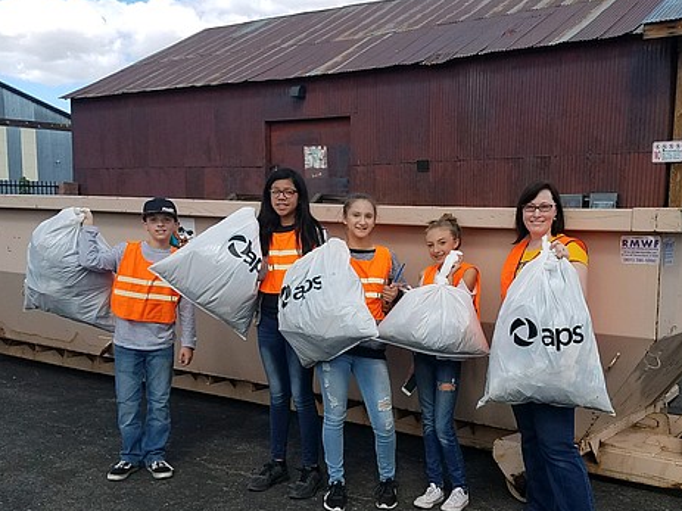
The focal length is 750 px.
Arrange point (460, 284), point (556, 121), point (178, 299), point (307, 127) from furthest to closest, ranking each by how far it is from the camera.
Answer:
point (307, 127) > point (556, 121) > point (178, 299) > point (460, 284)

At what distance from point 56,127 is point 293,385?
2602cm

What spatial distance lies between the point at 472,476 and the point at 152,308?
200 cm

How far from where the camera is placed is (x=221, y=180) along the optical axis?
16077 millimetres

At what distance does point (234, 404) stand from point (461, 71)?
27.4 ft

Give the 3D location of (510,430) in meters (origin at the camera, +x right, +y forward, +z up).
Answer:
(0.96, 4.14, -0.99)

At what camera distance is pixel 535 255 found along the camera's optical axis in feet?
10.8

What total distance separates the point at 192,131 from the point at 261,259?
516 inches

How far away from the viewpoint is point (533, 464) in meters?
3.45

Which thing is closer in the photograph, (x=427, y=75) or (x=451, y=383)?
(x=451, y=383)

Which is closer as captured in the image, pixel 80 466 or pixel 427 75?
pixel 80 466

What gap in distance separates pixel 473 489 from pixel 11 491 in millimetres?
2450

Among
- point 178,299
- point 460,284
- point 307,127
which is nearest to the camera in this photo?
point 460,284

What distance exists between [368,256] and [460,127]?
9.36 m

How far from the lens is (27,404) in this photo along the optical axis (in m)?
5.86

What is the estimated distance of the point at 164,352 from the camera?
13.8ft

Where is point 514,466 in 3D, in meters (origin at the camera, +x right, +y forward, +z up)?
(0.89, 3.76, -1.09)

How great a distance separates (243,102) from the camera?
1552 cm

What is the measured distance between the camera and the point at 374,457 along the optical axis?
15.0 ft

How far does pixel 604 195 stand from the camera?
10946 millimetres

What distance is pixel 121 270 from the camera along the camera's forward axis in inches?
165

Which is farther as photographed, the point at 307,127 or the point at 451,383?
the point at 307,127

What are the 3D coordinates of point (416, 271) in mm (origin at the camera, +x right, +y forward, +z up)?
(437, 4323, -94)
